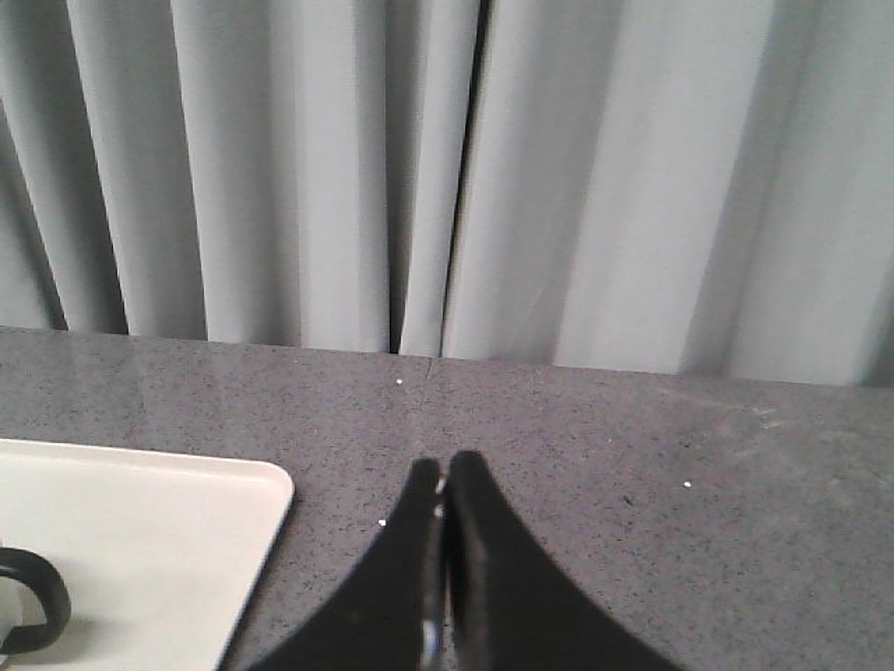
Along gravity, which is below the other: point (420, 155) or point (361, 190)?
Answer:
point (361, 190)
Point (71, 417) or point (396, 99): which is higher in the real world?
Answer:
point (396, 99)
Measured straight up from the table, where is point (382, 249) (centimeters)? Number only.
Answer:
10.7
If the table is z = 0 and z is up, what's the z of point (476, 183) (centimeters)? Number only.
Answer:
17.9
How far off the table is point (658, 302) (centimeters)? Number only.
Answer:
7.1
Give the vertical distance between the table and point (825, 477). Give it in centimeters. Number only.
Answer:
0.0
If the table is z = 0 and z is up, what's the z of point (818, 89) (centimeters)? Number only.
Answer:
26.6
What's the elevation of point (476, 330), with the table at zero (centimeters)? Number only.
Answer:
3.1
